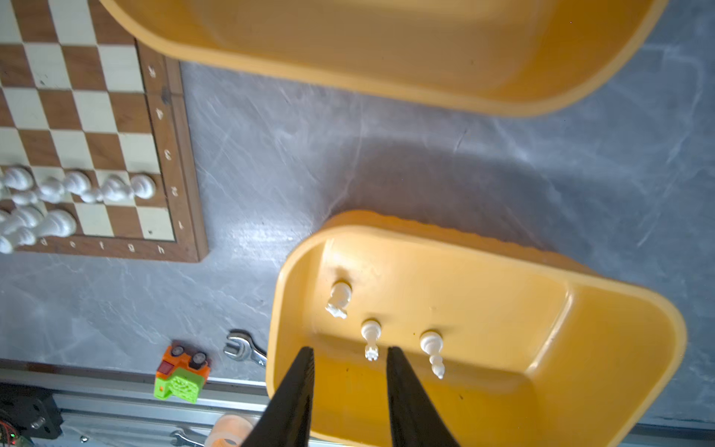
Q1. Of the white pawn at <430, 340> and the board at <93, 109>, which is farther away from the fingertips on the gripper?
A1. board

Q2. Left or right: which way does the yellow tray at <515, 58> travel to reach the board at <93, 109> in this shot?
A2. left

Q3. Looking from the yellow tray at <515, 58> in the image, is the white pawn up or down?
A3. down

